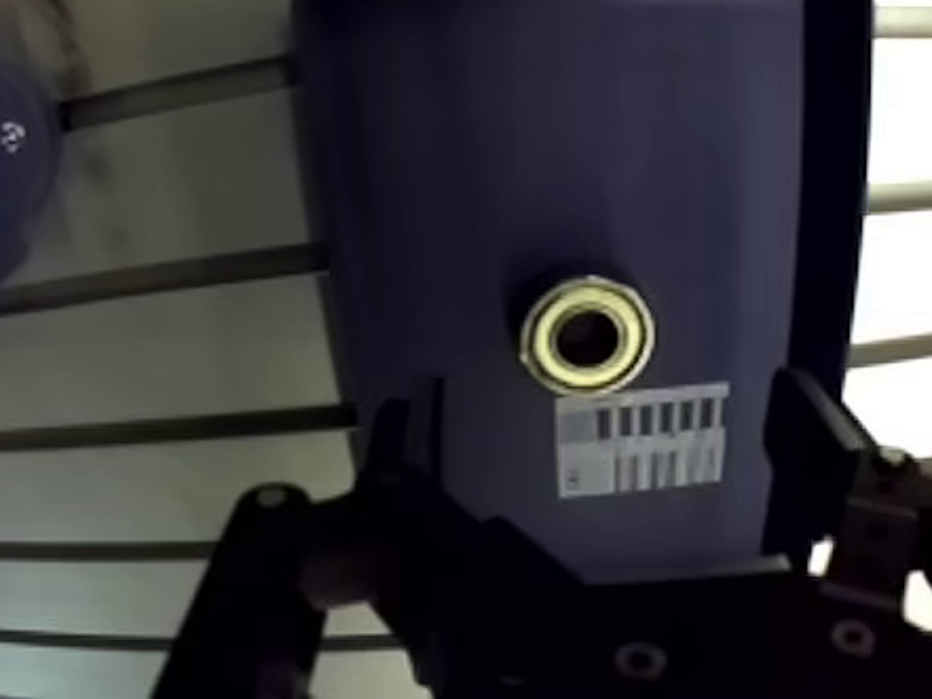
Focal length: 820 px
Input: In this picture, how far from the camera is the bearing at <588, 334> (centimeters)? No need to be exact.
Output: Approximately 21 cm
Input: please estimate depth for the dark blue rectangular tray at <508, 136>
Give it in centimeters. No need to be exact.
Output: Approximately 19 cm
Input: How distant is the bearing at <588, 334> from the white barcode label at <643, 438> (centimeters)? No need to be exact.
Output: Approximately 4 cm
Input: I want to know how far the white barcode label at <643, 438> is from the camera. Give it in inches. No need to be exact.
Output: Approximately 9 in
